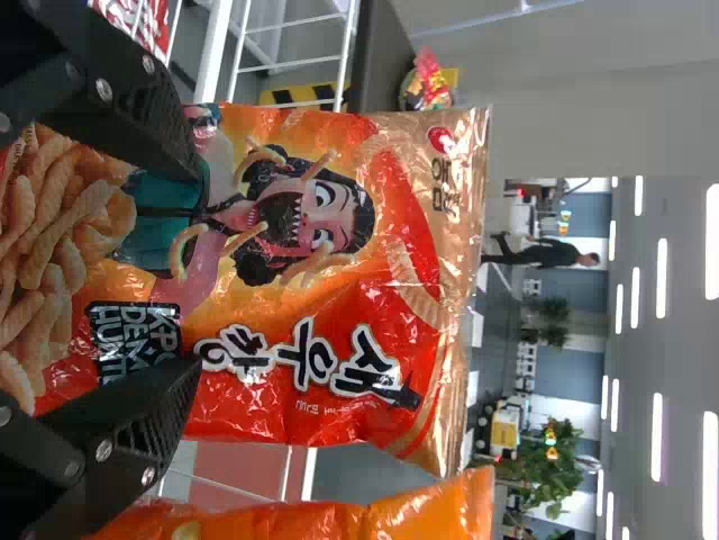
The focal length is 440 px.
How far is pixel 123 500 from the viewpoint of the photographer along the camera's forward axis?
0.118 m

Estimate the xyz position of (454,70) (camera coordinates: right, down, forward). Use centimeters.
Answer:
(28.3, -62.1, 138.6)

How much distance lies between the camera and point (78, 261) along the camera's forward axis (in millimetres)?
168

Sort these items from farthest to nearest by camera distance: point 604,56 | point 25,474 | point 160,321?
point 604,56 > point 160,321 > point 25,474

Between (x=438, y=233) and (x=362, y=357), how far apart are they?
0.201 ft

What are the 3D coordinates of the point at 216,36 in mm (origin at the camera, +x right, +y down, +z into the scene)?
(-96, -150, 286)

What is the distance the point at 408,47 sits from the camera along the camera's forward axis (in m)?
1.135

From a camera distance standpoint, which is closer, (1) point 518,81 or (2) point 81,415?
(2) point 81,415

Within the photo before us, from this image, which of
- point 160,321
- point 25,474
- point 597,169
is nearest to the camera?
point 25,474

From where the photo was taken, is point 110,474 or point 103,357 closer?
point 110,474

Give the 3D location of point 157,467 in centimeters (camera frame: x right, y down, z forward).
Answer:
(-6.3, 6.1, 13.4)

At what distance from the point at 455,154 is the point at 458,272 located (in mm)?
55

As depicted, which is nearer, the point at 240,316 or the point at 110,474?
the point at 110,474

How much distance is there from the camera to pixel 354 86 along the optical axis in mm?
937

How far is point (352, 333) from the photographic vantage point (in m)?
0.180

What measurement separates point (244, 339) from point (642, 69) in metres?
1.437

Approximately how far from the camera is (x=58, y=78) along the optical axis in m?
0.096

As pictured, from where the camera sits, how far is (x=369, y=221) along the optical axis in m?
0.184

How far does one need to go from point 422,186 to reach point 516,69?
1.367 metres

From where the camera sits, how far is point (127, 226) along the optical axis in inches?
6.79

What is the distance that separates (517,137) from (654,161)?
1.733 feet

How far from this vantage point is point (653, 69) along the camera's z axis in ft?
3.944

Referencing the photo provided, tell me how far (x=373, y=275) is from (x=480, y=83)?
4.638ft
